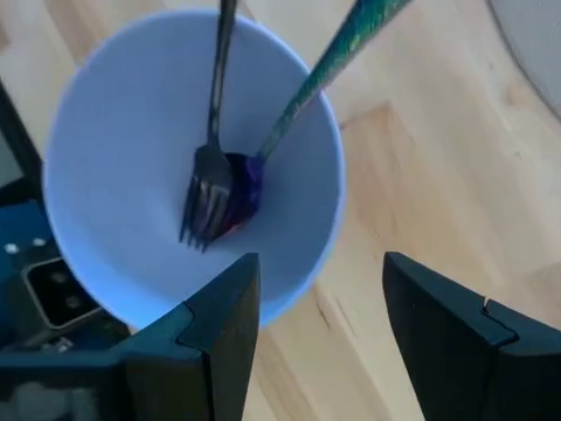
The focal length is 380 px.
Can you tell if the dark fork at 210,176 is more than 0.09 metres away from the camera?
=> yep
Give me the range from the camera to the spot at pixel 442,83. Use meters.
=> The spot at pixel 442,83 sits about 0.205 metres away.
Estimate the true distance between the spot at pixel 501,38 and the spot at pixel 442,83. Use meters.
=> It comes to 0.037 metres.
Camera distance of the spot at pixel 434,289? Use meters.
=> Roughly 0.080 metres from the viewpoint.
